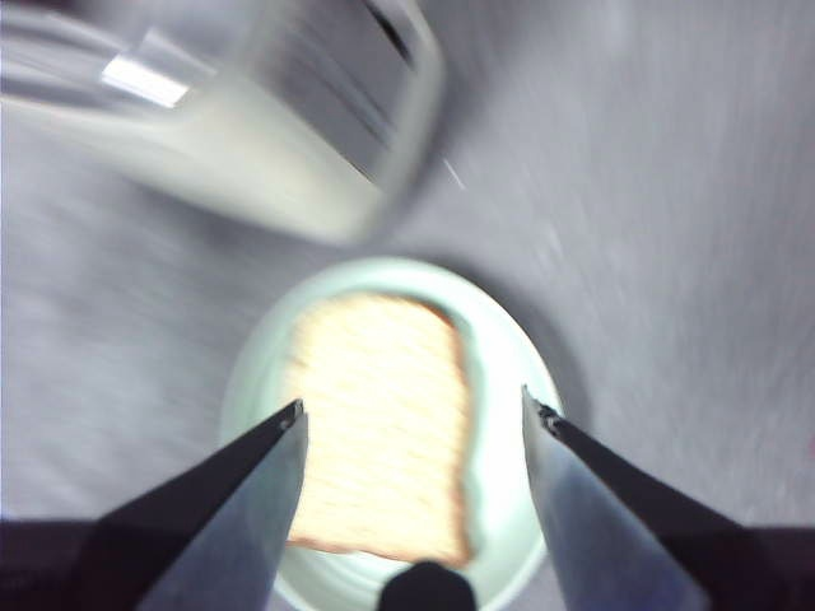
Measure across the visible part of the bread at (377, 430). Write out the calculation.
Physical span ≈ 14.1 cm
Edges: (376, 294), (378, 554)
Apparent span = √((378 - 376)² + (554 - 294)²) = 260 px
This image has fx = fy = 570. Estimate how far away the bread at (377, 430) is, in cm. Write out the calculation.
Depth = focal length × physical span / apparent span = 570 × 14.1 / 260 = 30.9 cm
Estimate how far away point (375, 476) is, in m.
0.314
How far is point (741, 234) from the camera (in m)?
0.292
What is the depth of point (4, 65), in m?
0.229
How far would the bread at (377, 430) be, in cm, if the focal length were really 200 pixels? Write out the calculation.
Depth = focal length × physical span / apparent span = 200 × 14.1 / 260 = 10.8 cm
